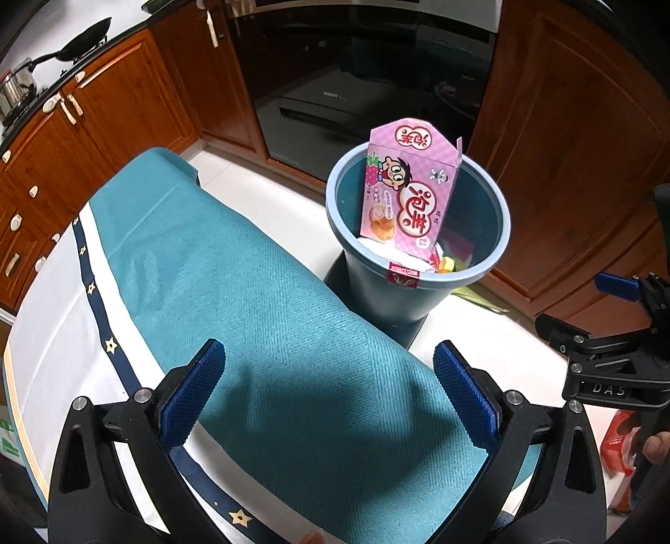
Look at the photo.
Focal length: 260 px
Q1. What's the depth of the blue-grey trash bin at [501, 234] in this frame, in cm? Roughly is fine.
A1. 25 cm.

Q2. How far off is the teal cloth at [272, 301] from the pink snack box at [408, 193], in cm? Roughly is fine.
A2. 23 cm.

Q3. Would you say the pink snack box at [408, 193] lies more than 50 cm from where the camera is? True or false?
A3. False.

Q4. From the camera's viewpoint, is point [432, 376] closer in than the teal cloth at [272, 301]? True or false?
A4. True.

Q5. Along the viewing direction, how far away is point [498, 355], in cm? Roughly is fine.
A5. 57 cm.

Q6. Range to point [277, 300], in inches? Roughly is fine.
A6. 7 in.

